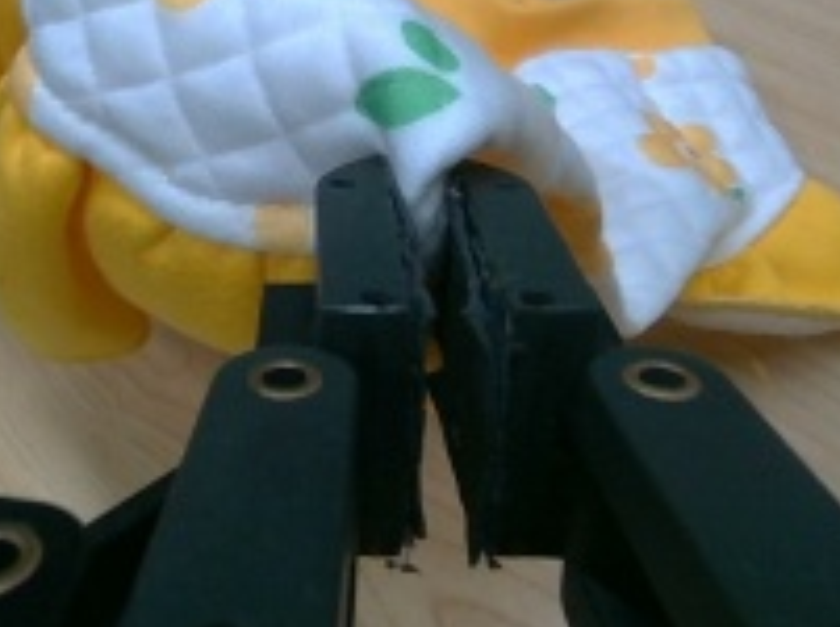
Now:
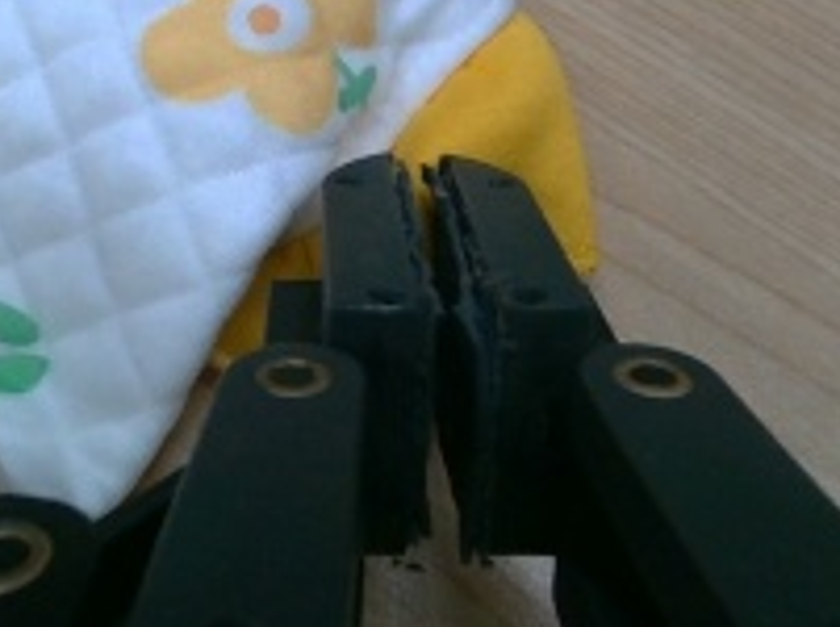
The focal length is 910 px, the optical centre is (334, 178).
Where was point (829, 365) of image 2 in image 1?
out of view
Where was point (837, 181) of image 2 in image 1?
out of view
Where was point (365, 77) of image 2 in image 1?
[719, 204]
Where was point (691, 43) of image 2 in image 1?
out of view
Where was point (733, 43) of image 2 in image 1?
out of view
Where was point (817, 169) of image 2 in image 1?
out of view
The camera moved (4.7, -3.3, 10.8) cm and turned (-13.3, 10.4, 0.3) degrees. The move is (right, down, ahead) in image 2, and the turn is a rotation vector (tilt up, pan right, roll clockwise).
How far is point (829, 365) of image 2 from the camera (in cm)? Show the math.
In image 1: out of view, so can't triangulate
Depth by eye ≈ 10.8 cm
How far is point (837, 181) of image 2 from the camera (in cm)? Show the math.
In image 1: out of view, so can't triangulate
Depth by eye ≈ 12.0 cm
